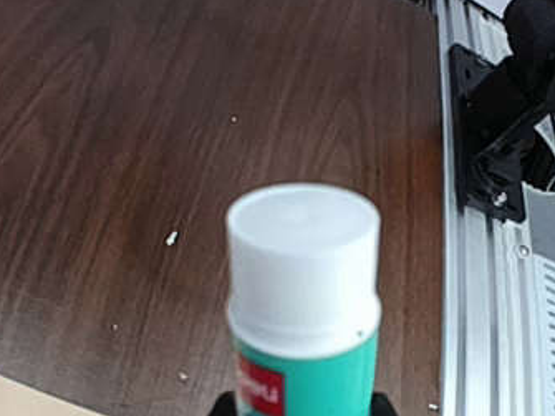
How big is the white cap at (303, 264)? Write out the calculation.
Real size ~ 2.1 cm
Edge pixels: (302, 184), (305, 358)
Size in the image = sqrt((305 - 302)**2 + (358 - 184)**2) = 174 px
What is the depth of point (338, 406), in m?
0.07
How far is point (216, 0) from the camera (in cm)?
43.6
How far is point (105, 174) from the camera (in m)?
0.30
